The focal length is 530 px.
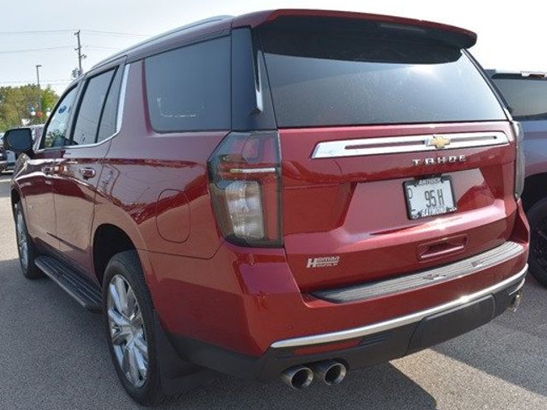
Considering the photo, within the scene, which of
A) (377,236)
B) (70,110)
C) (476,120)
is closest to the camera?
(377,236)

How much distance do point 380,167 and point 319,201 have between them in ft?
1.07

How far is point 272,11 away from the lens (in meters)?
2.23

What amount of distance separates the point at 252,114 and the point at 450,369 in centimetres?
210

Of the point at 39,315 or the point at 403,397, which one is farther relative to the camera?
the point at 39,315

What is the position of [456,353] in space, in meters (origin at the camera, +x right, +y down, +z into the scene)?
(1.18, 0.96, 3.45)

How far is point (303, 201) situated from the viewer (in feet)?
6.97

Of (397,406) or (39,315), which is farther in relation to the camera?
(39,315)

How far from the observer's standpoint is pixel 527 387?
3008mm

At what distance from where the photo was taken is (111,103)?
3278mm

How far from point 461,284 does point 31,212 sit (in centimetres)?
398

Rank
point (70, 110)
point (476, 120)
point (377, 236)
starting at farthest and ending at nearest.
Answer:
point (70, 110), point (476, 120), point (377, 236)

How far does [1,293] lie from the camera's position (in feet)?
16.5

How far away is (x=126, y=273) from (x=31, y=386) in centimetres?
108

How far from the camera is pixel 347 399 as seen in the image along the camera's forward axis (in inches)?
114

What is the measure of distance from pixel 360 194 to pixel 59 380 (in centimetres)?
225

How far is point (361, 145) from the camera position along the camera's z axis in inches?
87.7

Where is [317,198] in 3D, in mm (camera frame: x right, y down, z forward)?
(176, -27, 2150)

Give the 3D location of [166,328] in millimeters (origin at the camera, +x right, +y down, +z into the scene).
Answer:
(-513, 593, 2528)

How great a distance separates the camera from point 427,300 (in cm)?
235

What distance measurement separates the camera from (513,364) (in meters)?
3.29

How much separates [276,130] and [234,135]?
0.58 ft

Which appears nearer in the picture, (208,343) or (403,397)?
(208,343)
